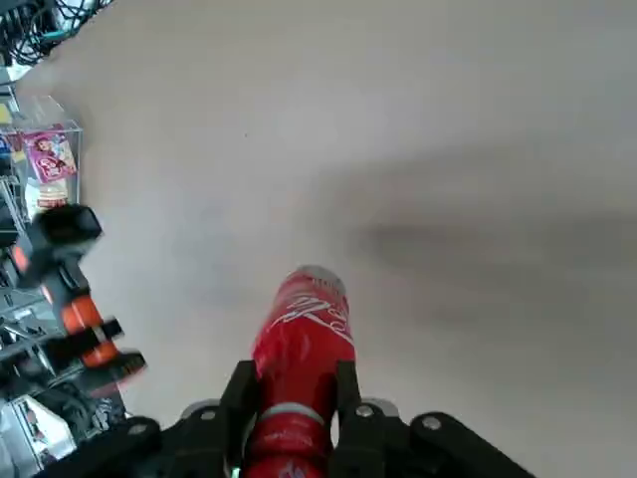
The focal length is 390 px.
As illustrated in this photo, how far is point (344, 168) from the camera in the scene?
51.6cm

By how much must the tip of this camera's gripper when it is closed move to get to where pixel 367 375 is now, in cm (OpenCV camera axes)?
(8.4, 15.7, 44.7)

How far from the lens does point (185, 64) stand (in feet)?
2.08

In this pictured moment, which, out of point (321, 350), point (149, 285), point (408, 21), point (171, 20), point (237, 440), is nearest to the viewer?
point (237, 440)

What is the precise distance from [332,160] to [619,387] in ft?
1.36

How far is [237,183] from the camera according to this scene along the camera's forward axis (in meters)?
0.64

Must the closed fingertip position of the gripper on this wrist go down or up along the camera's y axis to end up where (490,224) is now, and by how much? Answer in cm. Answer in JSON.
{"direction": "up", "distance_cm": 7.3}

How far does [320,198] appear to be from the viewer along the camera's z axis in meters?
0.55

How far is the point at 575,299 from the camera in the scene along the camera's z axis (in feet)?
1.32

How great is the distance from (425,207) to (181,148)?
18.34 inches

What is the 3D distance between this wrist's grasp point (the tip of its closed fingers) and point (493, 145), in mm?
351

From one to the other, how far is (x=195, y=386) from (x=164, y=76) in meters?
0.70

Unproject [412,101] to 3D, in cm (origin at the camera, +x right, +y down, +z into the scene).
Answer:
(10.6, -16.0, 44.1)

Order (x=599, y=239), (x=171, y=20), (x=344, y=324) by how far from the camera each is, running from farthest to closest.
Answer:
1. (x=171, y=20)
2. (x=599, y=239)
3. (x=344, y=324)

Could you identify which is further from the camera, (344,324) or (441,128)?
(441,128)

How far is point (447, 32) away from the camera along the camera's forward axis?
400 mm

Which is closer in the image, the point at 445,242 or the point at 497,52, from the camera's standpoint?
the point at 497,52

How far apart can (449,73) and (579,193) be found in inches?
7.08

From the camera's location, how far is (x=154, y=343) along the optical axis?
1.00 m

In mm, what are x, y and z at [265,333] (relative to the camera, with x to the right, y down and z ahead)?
(-24, 41, 172)

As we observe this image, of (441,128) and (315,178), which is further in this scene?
(315,178)

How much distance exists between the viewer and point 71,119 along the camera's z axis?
913mm

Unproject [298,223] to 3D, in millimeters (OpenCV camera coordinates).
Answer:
(-33, -26, 590)

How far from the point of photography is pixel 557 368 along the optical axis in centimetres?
43.3

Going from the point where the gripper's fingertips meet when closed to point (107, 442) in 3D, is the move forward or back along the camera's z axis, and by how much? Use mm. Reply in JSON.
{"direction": "back", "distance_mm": 58}

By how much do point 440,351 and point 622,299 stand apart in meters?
0.21

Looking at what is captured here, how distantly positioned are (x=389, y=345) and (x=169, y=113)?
55.3cm
